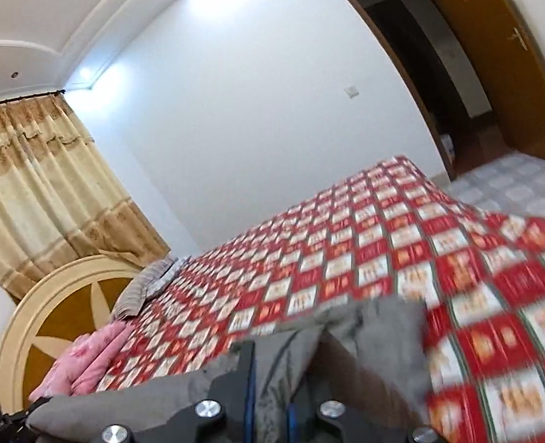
How far into the scene is pixel (220, 164), counting from the camera? Answer in a sentence.

Measured from the camera, pixel (220, 164) is 8 ft away.

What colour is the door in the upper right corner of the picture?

The door is brown.

Can you tell how far pixel (378, 49) is from the camera? Answer in a sentence.

The camera depth at pixel (378, 49) is 6 ft.

Let me know the depth of the pink quilt at (87, 357). Answer in a sentence.

The camera sees the pink quilt at (87, 357) at a depth of 3 ft.

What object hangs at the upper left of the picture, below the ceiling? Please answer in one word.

Curtain

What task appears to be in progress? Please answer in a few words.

Handling grey fabric on a bed

depth check: pixel (248, 157) beyond the round headboard at (43, 327)?

Yes

